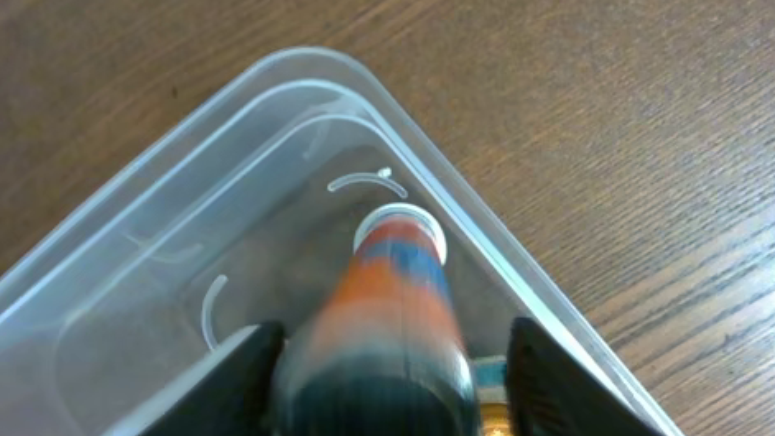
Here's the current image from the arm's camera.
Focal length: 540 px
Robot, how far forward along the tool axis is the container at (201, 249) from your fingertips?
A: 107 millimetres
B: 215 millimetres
A
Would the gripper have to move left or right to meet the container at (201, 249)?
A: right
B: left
B
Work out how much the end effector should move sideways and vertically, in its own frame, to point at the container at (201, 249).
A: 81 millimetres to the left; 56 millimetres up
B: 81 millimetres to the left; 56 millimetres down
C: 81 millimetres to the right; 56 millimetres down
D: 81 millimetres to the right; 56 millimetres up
B
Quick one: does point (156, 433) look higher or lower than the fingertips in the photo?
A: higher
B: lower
B
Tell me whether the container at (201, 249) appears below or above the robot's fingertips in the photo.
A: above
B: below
A
